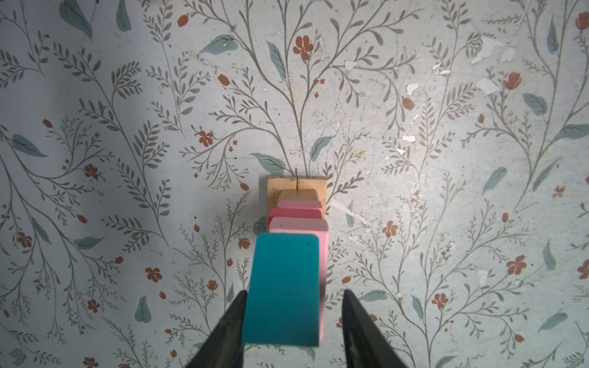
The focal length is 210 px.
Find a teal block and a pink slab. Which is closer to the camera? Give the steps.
Teal block: at (281, 321), depth: about 8.1 cm
Pink slab: at (287, 225), depth: about 10.3 cm
Comparison: 8.1 < 10.3
Closer to the camera: teal block
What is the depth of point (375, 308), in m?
0.208
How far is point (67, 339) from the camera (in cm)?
23.1
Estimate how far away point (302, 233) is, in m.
0.098
